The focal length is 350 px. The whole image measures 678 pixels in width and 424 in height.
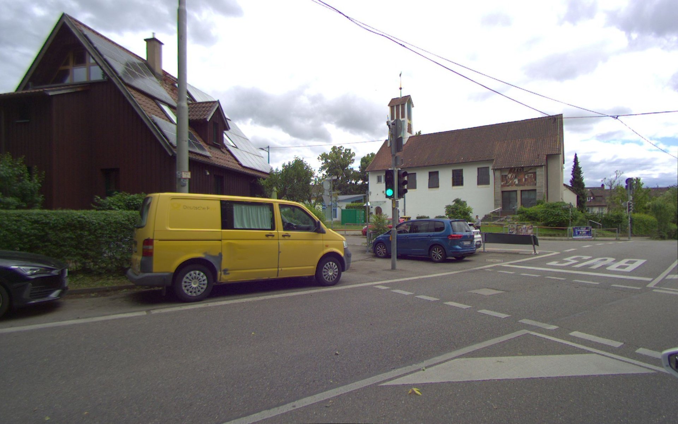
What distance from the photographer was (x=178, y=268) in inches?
248

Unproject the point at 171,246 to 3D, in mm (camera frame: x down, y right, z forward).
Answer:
(545, -3008, 6144)

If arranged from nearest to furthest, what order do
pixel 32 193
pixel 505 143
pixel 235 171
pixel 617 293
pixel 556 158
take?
1. pixel 617 293
2. pixel 32 193
3. pixel 235 171
4. pixel 556 158
5. pixel 505 143

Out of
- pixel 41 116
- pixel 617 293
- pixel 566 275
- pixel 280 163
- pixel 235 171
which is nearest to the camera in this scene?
pixel 617 293

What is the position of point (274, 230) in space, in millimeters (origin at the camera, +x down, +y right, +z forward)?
(327, -1405, 7327)

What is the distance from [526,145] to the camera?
138 feet

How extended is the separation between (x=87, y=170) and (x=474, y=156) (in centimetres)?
4105

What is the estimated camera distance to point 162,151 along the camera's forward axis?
1335 cm

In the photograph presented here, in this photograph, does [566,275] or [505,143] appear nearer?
[566,275]

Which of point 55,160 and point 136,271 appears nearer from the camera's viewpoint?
point 136,271

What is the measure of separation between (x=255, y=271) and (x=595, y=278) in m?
8.28

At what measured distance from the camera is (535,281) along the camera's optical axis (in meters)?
8.26

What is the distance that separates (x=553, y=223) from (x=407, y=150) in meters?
24.8

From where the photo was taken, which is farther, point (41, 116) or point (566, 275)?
point (41, 116)

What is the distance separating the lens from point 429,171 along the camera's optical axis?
48.7 metres

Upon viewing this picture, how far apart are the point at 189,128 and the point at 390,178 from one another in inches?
413

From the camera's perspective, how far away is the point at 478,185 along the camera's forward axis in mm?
44729

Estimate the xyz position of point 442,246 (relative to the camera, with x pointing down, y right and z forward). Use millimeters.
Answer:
(1107, 3728, 12771)

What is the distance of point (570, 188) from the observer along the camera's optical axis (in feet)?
212

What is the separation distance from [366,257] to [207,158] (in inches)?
312

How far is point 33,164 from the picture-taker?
1277 cm

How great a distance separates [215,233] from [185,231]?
540mm

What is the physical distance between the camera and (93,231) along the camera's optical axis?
7.64m
